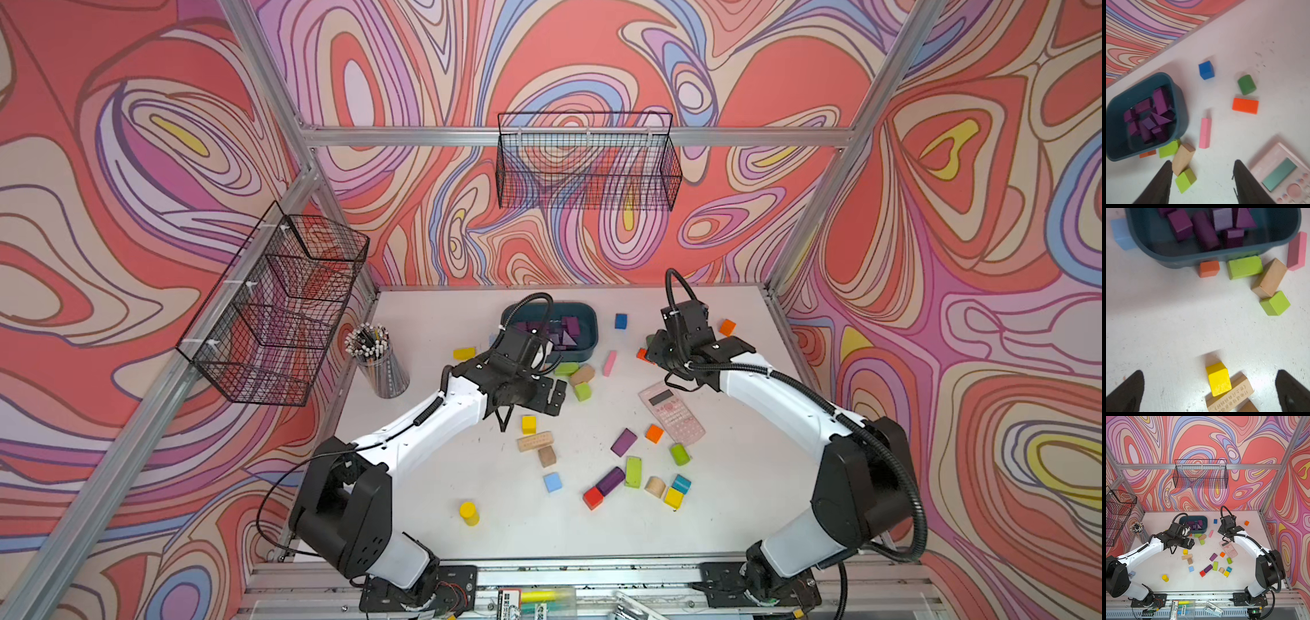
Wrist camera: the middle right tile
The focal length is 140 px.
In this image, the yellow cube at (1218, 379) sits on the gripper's right.
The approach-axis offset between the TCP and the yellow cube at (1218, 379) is 0.06m.
